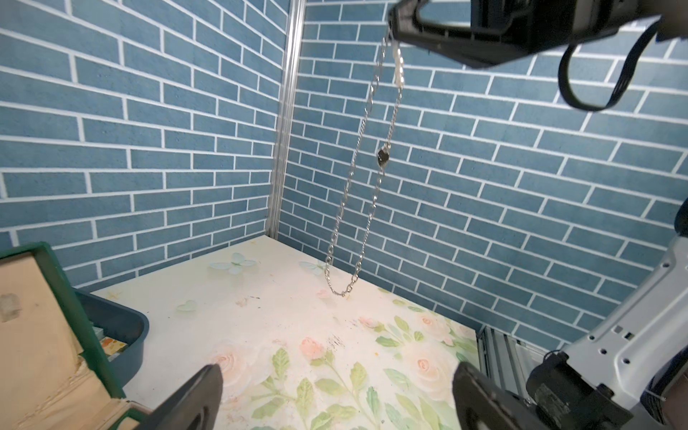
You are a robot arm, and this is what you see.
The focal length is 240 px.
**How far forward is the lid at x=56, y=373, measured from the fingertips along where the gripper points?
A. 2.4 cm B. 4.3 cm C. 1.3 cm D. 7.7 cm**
D

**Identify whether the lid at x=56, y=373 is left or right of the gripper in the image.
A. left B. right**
A

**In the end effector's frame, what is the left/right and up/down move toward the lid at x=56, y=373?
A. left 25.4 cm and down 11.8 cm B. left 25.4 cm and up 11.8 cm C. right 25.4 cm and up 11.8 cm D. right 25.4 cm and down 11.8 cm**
A

